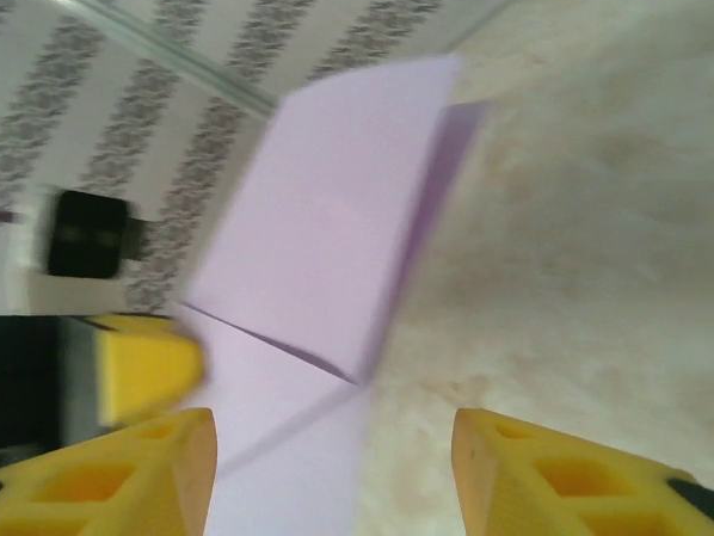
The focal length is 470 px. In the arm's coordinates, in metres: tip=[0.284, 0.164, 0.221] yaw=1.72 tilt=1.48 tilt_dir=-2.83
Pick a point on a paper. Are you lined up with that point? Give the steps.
Paper: at (299, 278)
Where the gripper would land if lowered straight down: right of the picture
Offset right in the picture: about -0.018 m
Offset up in the picture: about 0.066 m
Picture right, in the arm's axes = (cos(yaw), sin(yaw)) = (cos(1.72), sin(1.72)) = (-0.149, 0.989)
Picture up, in the arm's axes = (-sin(yaw), cos(yaw)) = (-0.989, -0.149)
Move = offset right * picture right + offset up * picture up = -0.018 * (-0.149, 0.989) + 0.066 * (-0.989, -0.149) = (-0.063, -0.028) m
Goal = tip + move = (0.284, 0.164) + (-0.063, -0.028) = (0.221, 0.136) m
Distance to move = sqrt((-0.063)^2 + (-0.028)^2) = 0.069 m
Lined up (within 0.02 m)? 0.069 >= 0.02, so no
